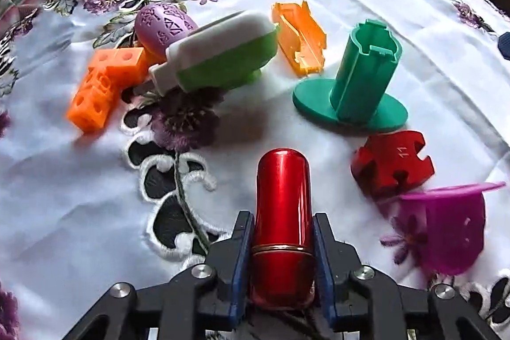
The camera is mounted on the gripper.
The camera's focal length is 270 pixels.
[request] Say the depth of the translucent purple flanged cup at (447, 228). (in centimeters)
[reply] about 10.1 centimeters
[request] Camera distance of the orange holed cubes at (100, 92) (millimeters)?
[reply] about 143 millimeters
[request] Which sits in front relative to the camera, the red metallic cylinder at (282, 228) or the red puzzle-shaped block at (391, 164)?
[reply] the red metallic cylinder
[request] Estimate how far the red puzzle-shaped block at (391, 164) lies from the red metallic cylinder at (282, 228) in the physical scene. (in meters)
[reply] about 0.069 meters
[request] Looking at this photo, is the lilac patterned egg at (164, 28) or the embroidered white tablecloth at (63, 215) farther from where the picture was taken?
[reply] the lilac patterned egg
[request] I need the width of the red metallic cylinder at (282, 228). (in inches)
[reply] about 0.9 inches
